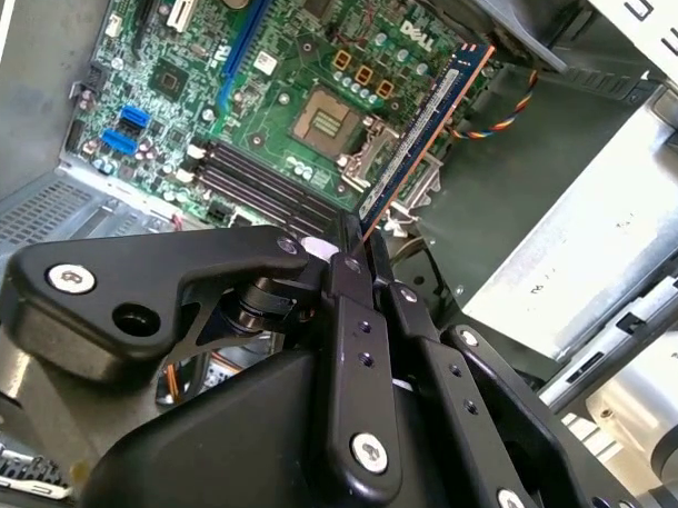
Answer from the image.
Question: How much is the distance from the surface at (15,68) to the surface at (0,250)? A rough figure will do.
Answer: 99 mm

Question: Depth check: is the surface at (375,468) in front of the surface at (251,217) from the camera's point of view? Return a boolean.
Answer: true

Question: Let me know whether the surface at (15,68) is farther from the camera than 110 mm. Return a boolean.
Answer: true

Question: Report the depth value at the surface at (496,89). A rough figure will do.
Answer: 326 mm

